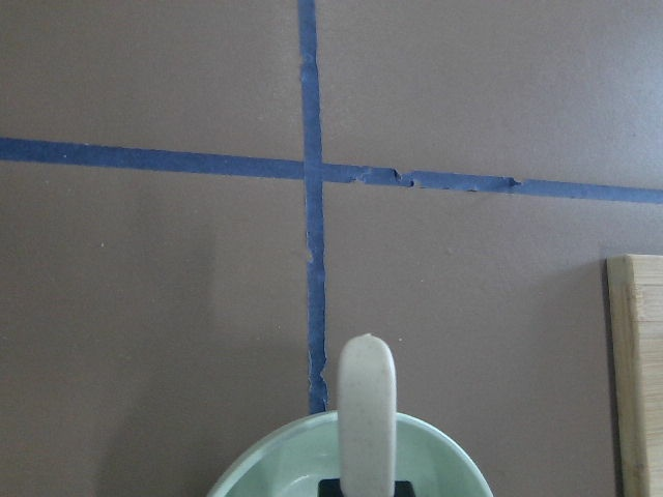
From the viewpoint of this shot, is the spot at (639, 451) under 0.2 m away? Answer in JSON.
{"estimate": false}

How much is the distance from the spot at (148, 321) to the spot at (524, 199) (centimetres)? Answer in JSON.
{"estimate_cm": 22.6}

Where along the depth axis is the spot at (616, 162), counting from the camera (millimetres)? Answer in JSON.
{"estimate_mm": 328}

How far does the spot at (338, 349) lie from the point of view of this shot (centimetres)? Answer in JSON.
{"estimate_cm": 24.6}

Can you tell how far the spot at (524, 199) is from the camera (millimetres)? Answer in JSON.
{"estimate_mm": 297}

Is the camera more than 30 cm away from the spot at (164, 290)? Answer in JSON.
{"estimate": false}

